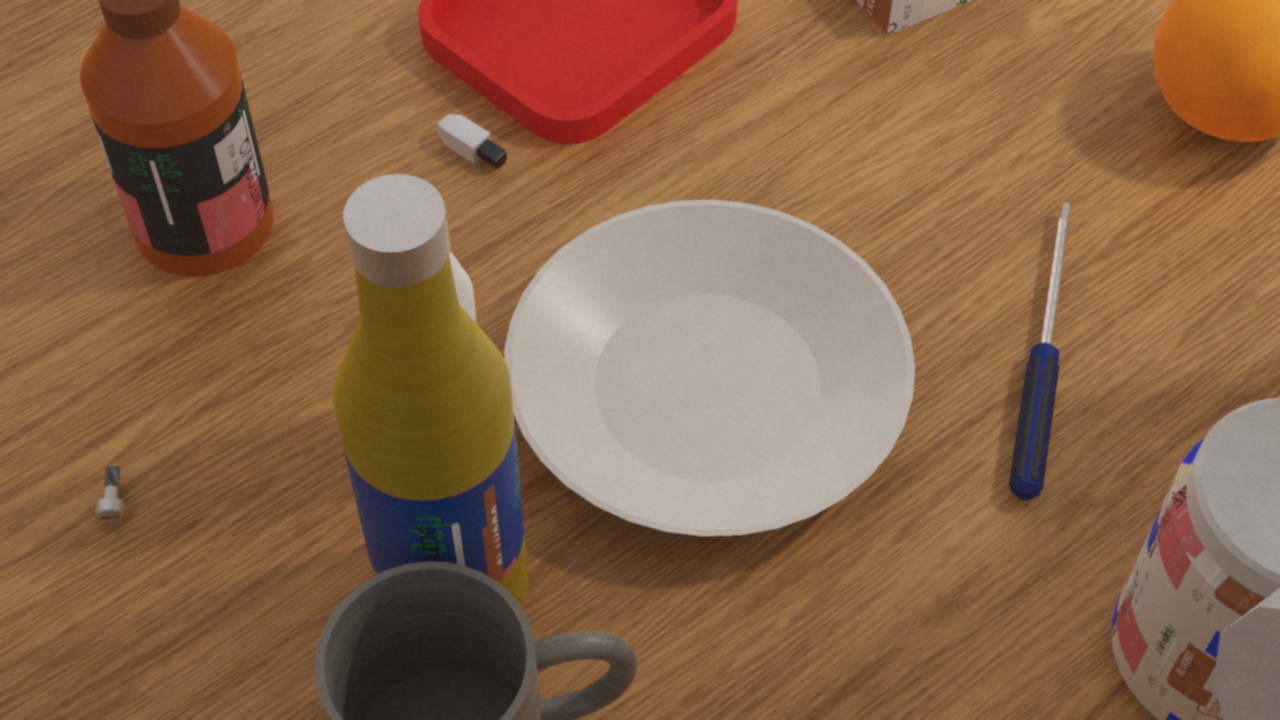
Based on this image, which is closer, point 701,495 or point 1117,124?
point 701,495

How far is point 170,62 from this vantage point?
740 mm

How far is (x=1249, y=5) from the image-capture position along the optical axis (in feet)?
2.70

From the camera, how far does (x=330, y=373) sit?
2.619ft

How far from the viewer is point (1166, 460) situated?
77.6cm

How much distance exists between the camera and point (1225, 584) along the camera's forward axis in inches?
24.53

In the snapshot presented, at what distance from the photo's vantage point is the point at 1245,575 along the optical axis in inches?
24.15

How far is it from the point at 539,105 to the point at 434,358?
0.30 m

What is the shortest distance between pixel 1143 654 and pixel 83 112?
54.2 cm

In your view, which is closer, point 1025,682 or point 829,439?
point 1025,682

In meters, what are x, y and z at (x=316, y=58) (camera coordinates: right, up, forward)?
(-0.158, 0.147, 0.905)

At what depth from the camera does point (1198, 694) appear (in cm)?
67.3

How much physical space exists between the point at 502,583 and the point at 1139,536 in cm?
26.1

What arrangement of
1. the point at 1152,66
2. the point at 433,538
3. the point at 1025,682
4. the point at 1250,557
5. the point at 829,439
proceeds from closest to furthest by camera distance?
the point at 1250,557 → the point at 433,538 → the point at 1025,682 → the point at 829,439 → the point at 1152,66

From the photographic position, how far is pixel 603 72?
2.944 ft

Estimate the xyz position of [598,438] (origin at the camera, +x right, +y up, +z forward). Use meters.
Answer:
(-0.017, -0.033, 0.772)

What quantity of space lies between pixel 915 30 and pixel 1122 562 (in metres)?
0.30
